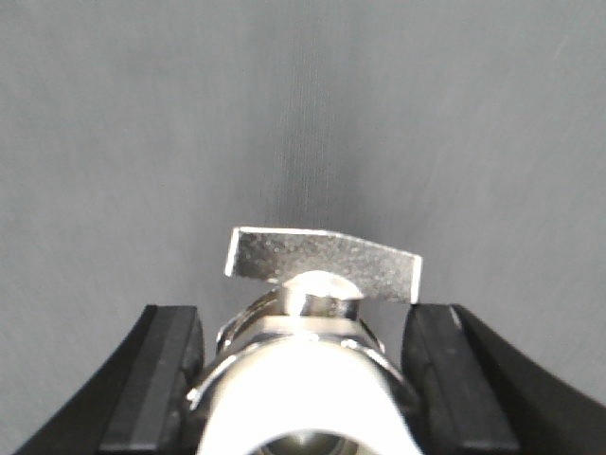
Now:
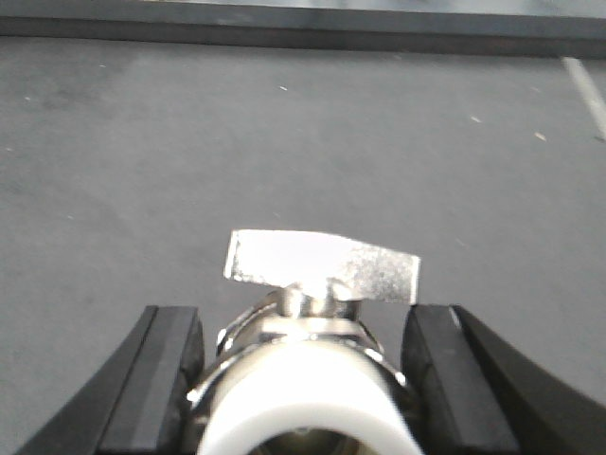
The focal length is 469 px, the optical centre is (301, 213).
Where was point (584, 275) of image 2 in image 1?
out of view
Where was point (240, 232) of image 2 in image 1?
moved
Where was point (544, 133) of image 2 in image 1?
out of view
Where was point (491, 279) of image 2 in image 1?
[572, 101]
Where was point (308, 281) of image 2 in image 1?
moved
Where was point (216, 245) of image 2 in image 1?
[168, 49]
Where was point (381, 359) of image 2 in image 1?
on the gripper
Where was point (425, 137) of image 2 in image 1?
out of view
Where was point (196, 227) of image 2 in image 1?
[137, 20]
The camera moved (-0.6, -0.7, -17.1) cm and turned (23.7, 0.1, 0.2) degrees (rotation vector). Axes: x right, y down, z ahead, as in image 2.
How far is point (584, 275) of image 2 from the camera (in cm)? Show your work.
In image 1: out of view, so can't triangulate
Depth ≈ 57.1 cm
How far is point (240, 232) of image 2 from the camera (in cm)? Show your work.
In image 1: it moved, so can't triangulate
Depth ≈ 14.6 cm
